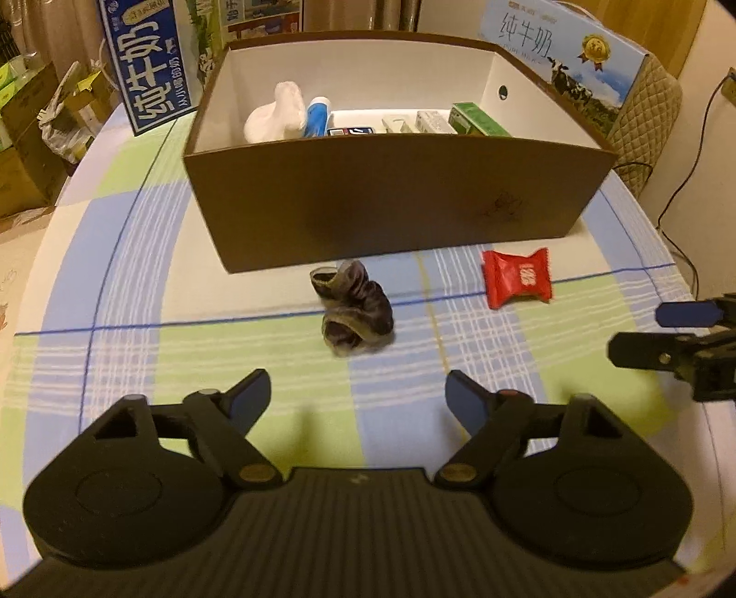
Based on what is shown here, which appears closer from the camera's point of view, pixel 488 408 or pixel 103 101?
pixel 488 408

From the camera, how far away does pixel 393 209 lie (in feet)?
0.789

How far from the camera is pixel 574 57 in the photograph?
348 mm

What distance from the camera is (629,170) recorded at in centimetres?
65.5

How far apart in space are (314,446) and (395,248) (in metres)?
0.167

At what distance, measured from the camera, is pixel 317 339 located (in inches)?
9.64

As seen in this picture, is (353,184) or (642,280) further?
(642,280)

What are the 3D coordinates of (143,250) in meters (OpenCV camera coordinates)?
(-0.202, -0.039, 0.275)

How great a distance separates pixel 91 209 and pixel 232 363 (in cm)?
27.0

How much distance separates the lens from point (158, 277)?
261mm

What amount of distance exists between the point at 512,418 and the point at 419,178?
17.5cm

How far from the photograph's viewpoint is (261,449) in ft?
0.654

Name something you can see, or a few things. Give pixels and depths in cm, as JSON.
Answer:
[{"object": "white cloth", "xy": [275, 112], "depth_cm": 29.5}, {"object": "dark crumpled scrunchie", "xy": [354, 308], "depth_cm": 22.2}, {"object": "brown box", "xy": [395, 202], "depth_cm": 23.4}, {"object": "red candy wrapper", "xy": [516, 278], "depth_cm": 26.1}, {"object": "blue tube", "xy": [318, 117], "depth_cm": 34.1}]

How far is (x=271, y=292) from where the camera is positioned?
0.263 metres

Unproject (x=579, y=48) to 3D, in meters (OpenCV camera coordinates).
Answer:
(0.328, -0.361, 0.330)

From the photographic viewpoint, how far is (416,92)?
395 mm

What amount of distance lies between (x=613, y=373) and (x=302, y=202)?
29.5cm

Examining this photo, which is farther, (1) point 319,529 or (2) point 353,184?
(2) point 353,184
